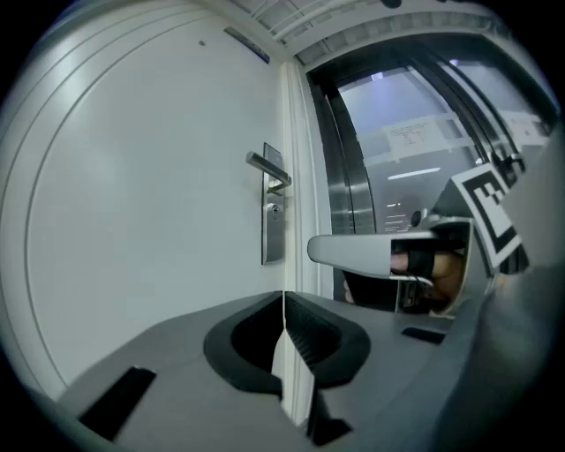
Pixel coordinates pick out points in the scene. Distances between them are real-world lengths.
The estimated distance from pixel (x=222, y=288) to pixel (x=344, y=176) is 0.74 m.
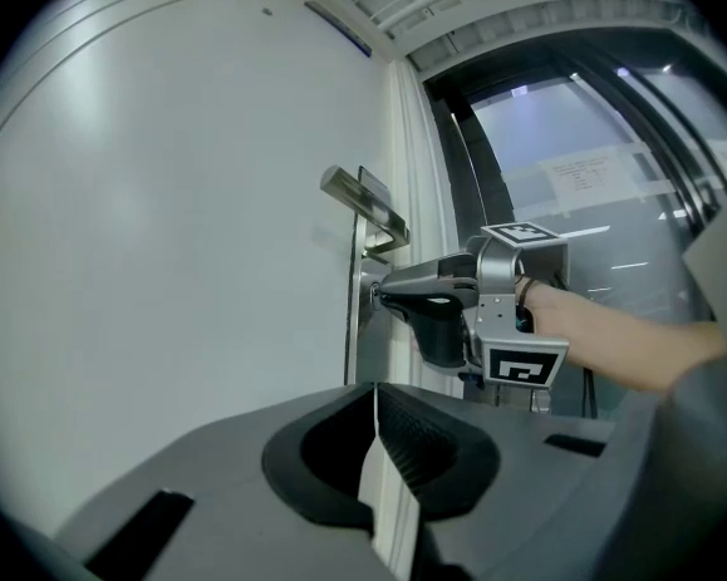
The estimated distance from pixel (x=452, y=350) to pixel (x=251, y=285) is 0.19 m.
